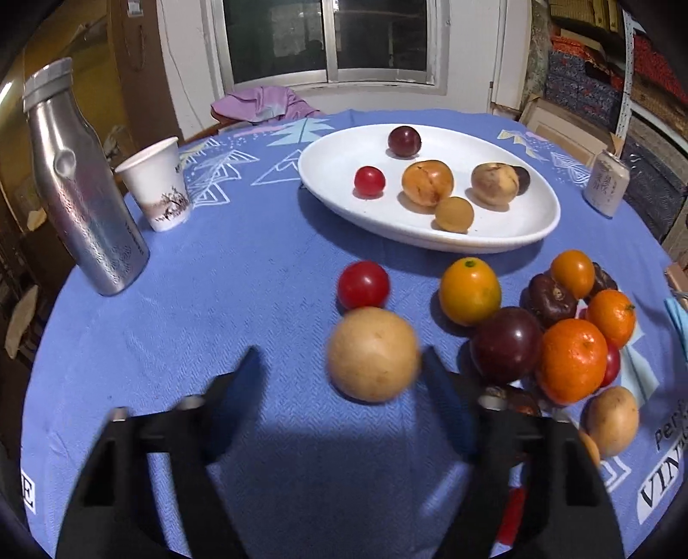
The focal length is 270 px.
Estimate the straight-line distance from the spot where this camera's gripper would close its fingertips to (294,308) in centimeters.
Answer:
4.3

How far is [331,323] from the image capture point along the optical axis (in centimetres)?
15.0

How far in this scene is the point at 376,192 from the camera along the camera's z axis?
21.2cm

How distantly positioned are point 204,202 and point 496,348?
294mm

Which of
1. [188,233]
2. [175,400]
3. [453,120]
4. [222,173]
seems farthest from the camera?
[453,120]

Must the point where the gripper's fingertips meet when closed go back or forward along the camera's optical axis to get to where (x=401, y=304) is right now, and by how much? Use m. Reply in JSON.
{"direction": "forward", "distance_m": 0.025}

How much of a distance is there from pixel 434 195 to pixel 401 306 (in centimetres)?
9.3

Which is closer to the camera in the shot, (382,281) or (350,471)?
(350,471)

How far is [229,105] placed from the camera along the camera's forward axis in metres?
0.791

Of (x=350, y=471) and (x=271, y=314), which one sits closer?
(x=350, y=471)

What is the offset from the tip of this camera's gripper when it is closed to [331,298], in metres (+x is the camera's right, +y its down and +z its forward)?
(-0.005, -0.026, 0.031)

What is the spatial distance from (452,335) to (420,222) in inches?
3.73

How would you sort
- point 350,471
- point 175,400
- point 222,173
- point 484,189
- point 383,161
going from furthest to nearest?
point 222,173 > point 383,161 > point 484,189 > point 175,400 > point 350,471

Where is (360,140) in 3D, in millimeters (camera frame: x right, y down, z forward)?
(25, -173, 287)

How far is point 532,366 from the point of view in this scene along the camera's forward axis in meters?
0.098

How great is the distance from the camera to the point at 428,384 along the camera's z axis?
0.102 metres

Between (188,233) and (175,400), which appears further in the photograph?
(188,233)

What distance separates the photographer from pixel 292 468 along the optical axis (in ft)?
0.320

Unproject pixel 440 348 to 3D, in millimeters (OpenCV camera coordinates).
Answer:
(56, 36, 135)

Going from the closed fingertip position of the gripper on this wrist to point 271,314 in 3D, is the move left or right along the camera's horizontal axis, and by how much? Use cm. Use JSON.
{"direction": "left", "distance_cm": 4.1}

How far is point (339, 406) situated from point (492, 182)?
0.677ft

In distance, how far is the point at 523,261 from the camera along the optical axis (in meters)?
0.174

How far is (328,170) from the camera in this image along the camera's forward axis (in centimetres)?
24.5

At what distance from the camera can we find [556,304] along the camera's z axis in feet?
0.405

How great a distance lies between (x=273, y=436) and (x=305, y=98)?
1.358 meters

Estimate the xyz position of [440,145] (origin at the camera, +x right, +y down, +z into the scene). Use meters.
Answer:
(0.131, -0.178, 0.291)
